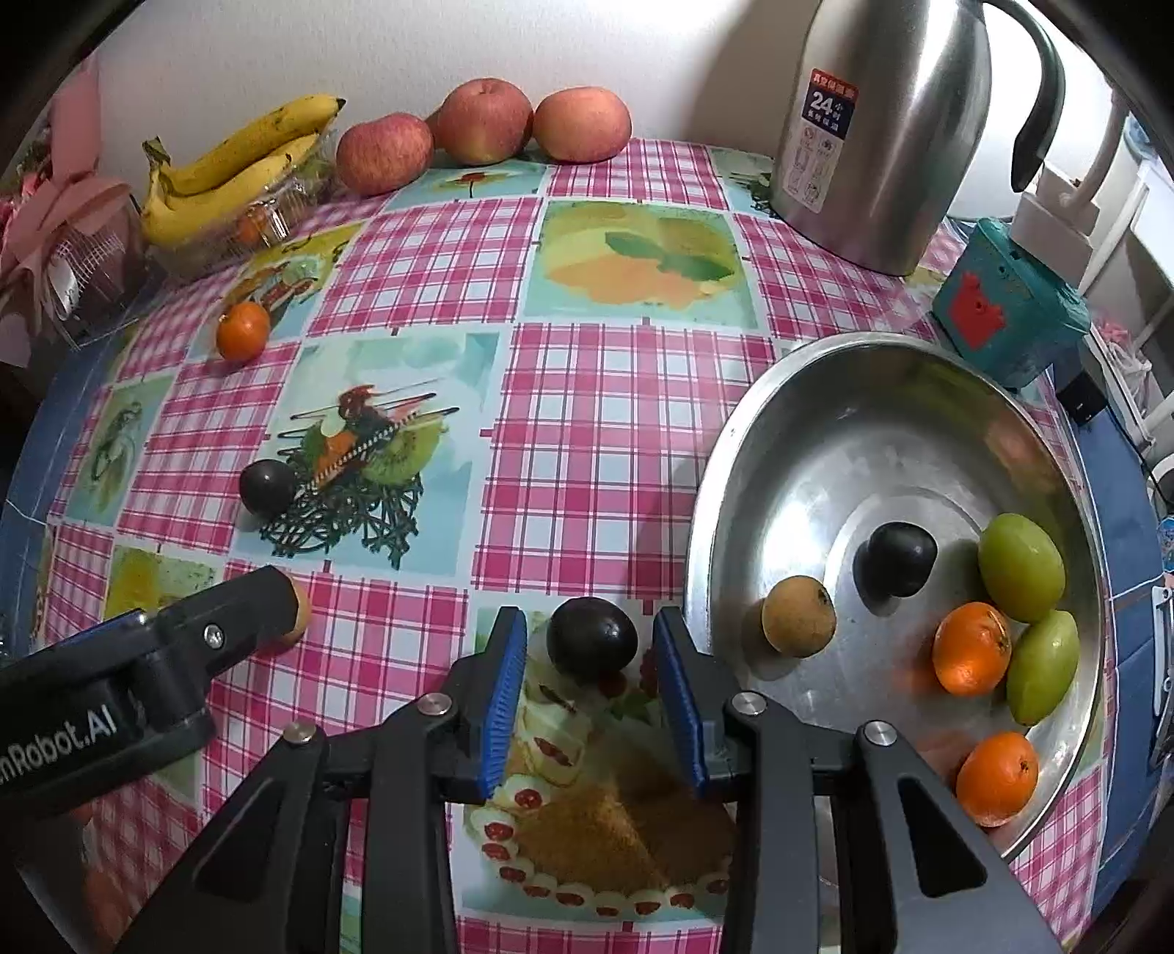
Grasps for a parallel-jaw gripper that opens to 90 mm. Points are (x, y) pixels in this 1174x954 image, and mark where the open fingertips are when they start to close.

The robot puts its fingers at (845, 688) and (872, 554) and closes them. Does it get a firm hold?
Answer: No

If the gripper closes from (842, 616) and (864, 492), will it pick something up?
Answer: No

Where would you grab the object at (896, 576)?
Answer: [[864, 506], [910, 625]]

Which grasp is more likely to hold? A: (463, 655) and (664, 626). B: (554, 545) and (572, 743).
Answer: B

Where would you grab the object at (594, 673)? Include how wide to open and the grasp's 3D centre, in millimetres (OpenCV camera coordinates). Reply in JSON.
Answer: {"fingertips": [[574, 560], [602, 723]], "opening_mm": 55, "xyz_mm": [1, 44, 140]}

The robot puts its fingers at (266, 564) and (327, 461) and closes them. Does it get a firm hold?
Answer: No

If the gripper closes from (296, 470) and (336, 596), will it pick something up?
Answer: No

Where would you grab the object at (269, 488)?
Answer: [[245, 542], [307, 447]]

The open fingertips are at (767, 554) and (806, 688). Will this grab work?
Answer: Yes

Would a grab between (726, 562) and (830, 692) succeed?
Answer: No

